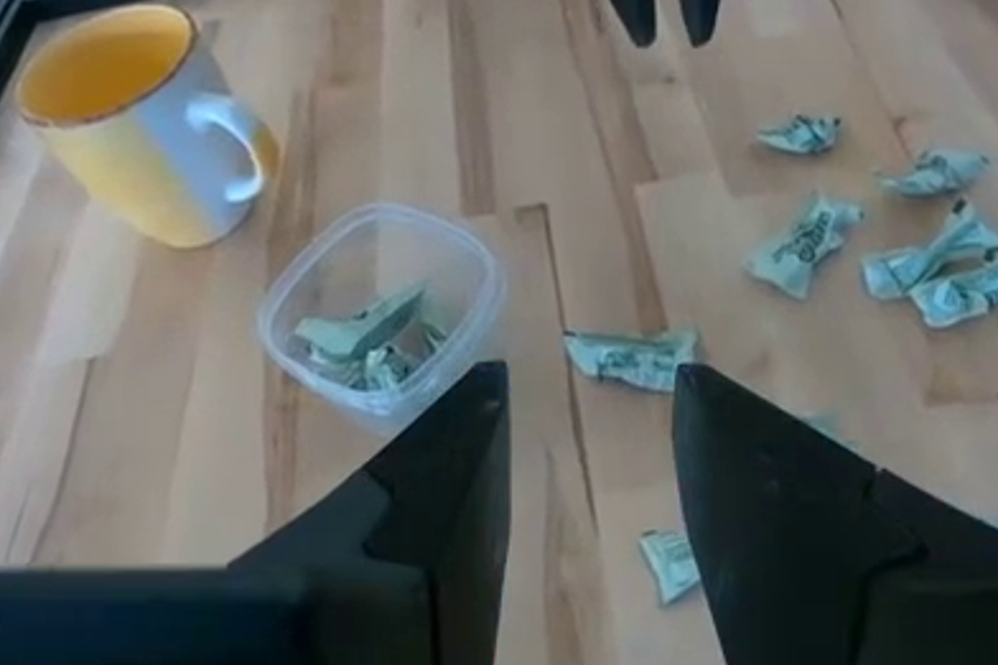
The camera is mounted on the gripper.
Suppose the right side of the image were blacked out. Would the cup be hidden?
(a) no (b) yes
a
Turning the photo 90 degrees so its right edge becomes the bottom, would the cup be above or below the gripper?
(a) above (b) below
a
